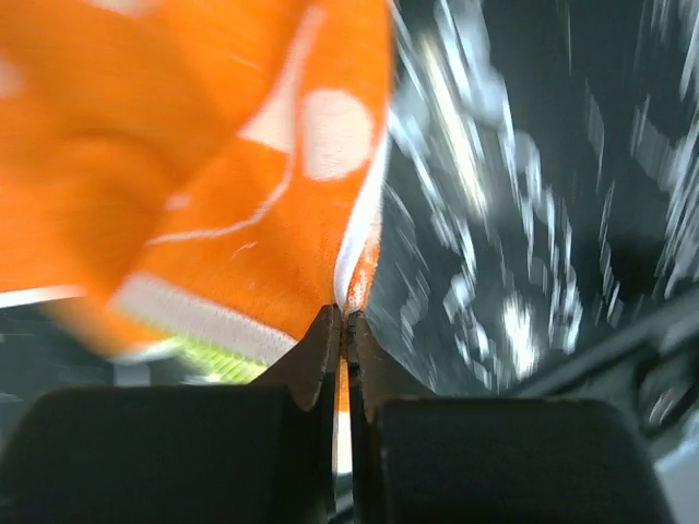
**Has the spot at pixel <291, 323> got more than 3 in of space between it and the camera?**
yes

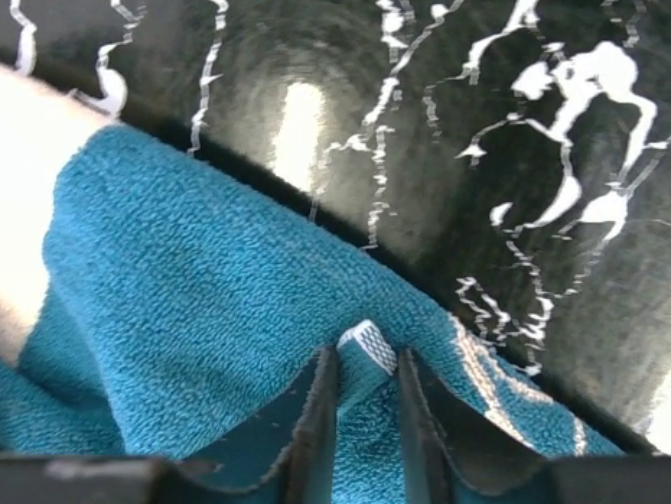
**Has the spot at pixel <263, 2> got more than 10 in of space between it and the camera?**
no

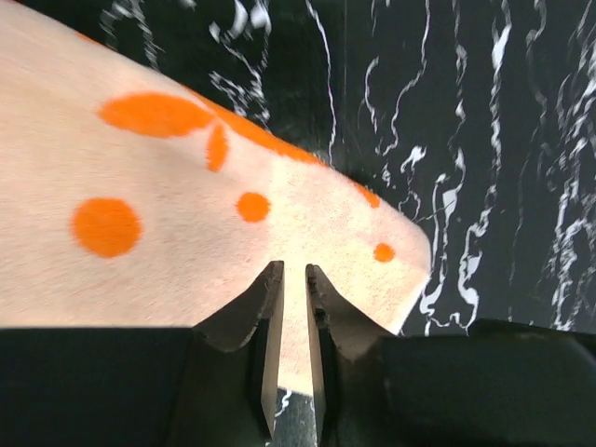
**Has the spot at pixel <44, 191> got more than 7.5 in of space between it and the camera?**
no

